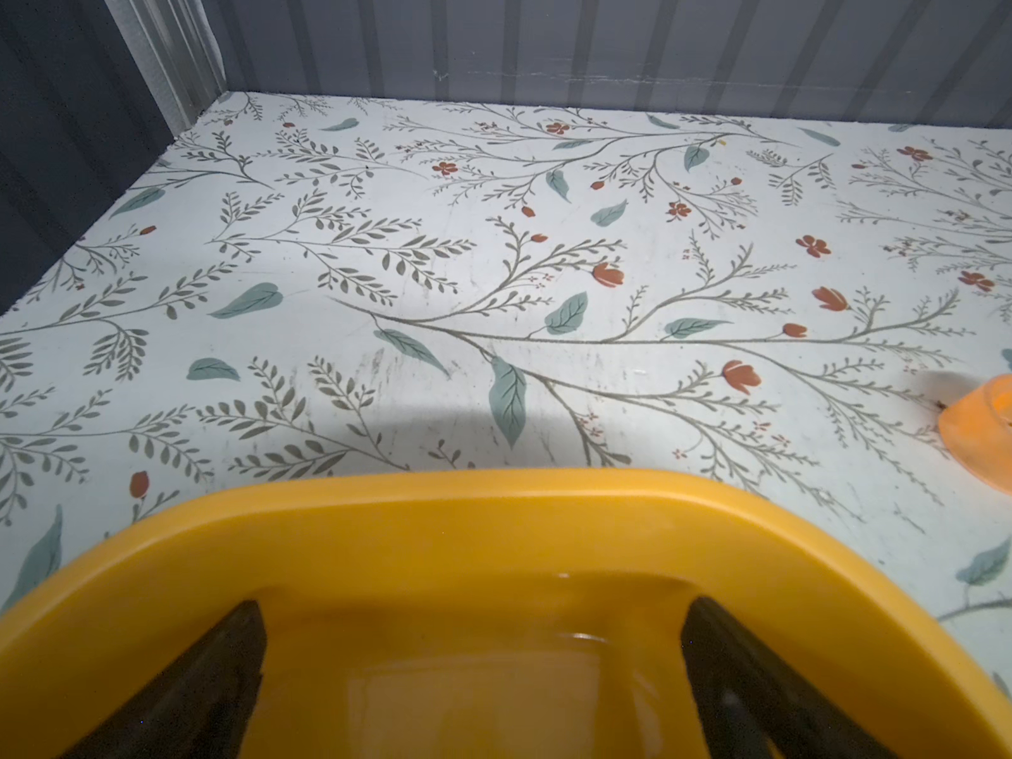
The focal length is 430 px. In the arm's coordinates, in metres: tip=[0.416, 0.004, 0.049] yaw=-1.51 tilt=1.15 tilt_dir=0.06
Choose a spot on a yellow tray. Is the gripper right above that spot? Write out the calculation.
Yellow tray: at (475, 646)
Spot straight below the gripper: (471, 650)
Error right in the picture ≈ 0.001 m
Error up in the picture ≈ 0.001 m
Picture right, in the arm's axes = (cos(yaw), sin(yaw)) = (cos(-1.51), sin(-1.51)) = (0.061, -0.998)
Picture up, in the arm's axes = (-sin(yaw), cos(yaw)) = (0.998, 0.061)
Move = error right × picture right + error up × picture up = 0.001 × (0.061, -0.998) + 0.001 × (0.998, 0.061) = (0.001, -0.001) m
Goal = tip + move = (0.416, 0.004) + (0.001, -0.001) = (0.417, 0.003) m
Length of the move = √(0.001² + (-0.001)²) = 0.001 m
Lined up (within 0.02 m)? 0.001 < 0.02, so yes
